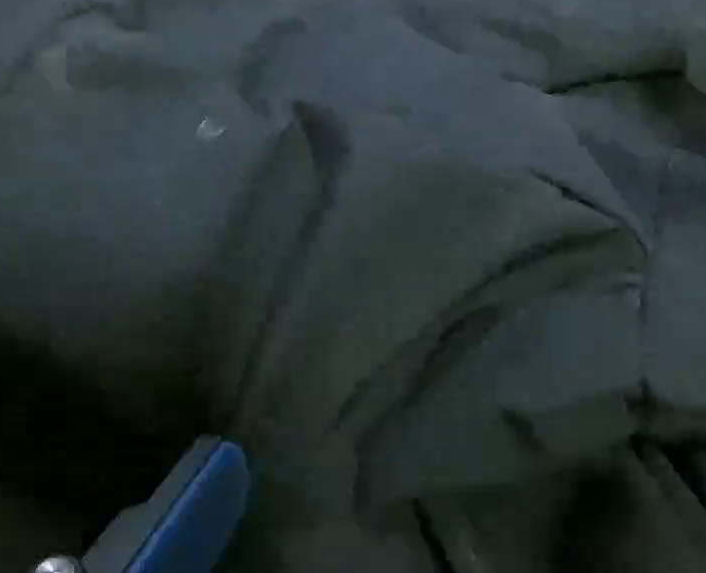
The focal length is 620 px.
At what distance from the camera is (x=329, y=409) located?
0.410ft

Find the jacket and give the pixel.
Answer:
(275, 91)

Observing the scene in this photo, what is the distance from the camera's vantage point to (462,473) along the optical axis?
124 mm

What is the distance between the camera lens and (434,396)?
0.129 m

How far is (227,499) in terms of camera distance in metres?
0.112

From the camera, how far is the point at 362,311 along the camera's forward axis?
0.128 meters

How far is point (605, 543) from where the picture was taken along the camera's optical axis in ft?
0.397

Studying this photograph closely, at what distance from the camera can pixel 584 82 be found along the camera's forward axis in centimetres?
21.1

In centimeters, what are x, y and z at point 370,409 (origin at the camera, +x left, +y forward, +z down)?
(-0.3, 12.7, 2.6)

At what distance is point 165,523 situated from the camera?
0.297ft
